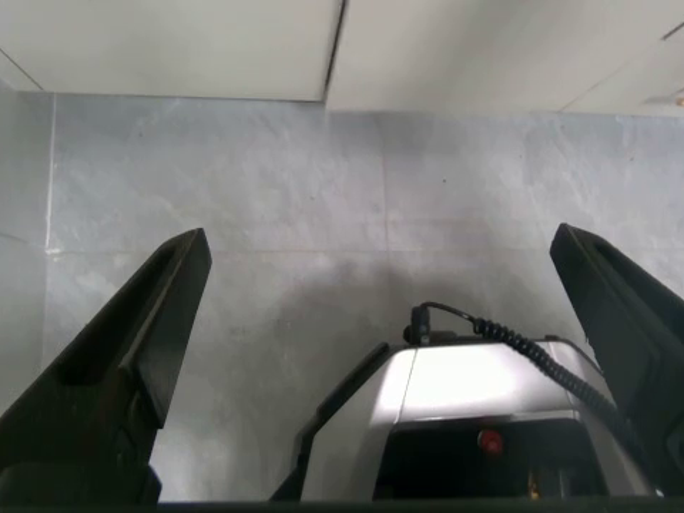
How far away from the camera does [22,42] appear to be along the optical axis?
56.1 cm

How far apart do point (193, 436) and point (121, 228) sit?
1.188 feet

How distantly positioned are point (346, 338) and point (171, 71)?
0.490 meters

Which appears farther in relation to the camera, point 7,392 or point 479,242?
point 479,242

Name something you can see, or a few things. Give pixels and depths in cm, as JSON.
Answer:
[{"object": "grey floor", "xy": [321, 185], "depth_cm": 83.7}]

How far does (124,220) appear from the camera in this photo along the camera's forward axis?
78.2 cm

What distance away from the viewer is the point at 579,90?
741mm

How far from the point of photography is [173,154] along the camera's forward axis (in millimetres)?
806

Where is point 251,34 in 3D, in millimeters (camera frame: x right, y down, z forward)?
(-109, -265, 562)

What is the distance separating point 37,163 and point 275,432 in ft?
1.879

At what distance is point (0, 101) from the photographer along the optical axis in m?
0.636

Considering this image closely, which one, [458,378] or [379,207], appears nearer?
[458,378]

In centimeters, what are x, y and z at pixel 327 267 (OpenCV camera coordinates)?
(-2.7, 1.9, 81.9)

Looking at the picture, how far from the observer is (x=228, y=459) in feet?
2.480

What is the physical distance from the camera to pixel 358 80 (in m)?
0.682

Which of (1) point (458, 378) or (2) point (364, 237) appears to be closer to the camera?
(1) point (458, 378)

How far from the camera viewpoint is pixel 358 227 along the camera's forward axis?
0.837m

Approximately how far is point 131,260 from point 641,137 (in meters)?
1.012
